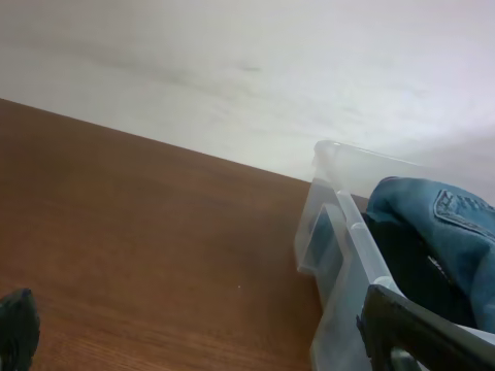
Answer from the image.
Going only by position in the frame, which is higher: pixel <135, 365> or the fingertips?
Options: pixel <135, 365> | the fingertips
the fingertips
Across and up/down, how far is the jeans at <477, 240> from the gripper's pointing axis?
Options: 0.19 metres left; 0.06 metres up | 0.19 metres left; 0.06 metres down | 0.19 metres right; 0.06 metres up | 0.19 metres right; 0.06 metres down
0.19 metres right; 0.06 metres down
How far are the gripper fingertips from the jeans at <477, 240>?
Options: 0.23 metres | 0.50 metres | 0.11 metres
0.23 metres
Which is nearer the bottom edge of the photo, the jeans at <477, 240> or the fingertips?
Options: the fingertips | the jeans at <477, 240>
the fingertips
